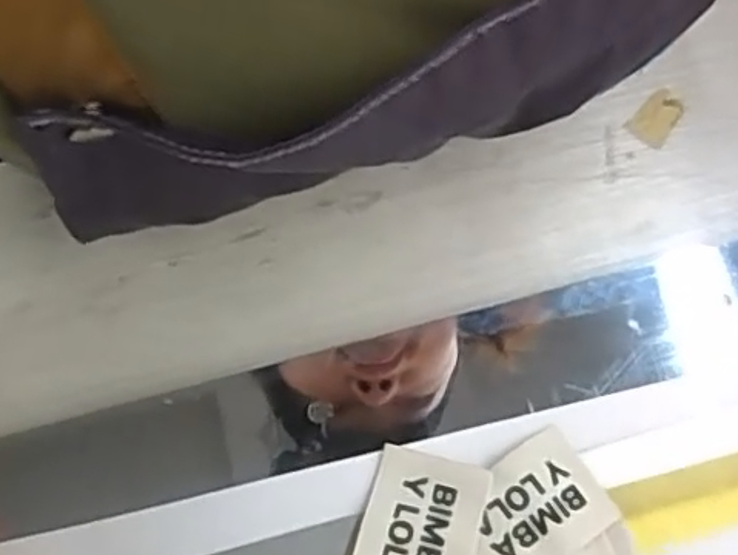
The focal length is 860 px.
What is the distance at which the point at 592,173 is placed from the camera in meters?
0.36

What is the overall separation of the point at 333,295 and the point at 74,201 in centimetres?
11.7

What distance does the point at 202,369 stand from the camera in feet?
1.14

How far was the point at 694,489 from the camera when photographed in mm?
309

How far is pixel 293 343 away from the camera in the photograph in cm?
34.6

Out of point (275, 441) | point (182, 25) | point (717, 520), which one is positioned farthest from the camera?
point (275, 441)

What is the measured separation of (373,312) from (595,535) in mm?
121

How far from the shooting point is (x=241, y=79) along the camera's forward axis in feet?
0.82

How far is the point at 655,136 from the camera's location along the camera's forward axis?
14.36 inches

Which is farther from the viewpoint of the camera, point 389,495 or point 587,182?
point 587,182

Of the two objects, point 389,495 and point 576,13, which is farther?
point 389,495

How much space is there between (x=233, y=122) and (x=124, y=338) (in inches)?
5.16

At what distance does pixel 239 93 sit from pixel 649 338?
178 millimetres

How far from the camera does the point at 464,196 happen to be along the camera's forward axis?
36.0 centimetres

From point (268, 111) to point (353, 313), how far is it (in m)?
0.11

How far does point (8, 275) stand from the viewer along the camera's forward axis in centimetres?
35.6

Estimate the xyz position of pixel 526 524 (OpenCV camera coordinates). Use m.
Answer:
(0.055, 0.087, 0.297)

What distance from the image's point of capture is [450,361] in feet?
2.17

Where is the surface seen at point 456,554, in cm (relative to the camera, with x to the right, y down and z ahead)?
(3.1, 9.7, 29.6)

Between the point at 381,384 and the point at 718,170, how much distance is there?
315 millimetres

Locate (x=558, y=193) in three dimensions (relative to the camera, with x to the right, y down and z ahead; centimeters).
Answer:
(7.9, -3.5, 35.8)

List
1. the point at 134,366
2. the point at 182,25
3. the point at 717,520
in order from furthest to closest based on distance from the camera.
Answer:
the point at 134,366 > the point at 717,520 > the point at 182,25
